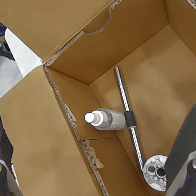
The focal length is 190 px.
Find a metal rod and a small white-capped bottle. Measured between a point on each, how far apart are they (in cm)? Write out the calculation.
Metal rod: at (126, 106), depth ≈ 39.7 cm
Small white-capped bottle: at (107, 120), depth ≈ 32.0 cm
Offset in the image plane ≈ 4.5 cm
Depth offset = 39.7 − 32.0 = 7.7 cm
Distance = √(offset in the image plane² + depth offset²) = √(4.5² + 7.7²) = 8.9 cm
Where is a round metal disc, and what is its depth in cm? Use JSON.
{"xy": [154, 169], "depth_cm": 32.0}
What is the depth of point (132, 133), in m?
0.38
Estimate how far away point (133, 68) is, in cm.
41.9
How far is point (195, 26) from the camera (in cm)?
26.2
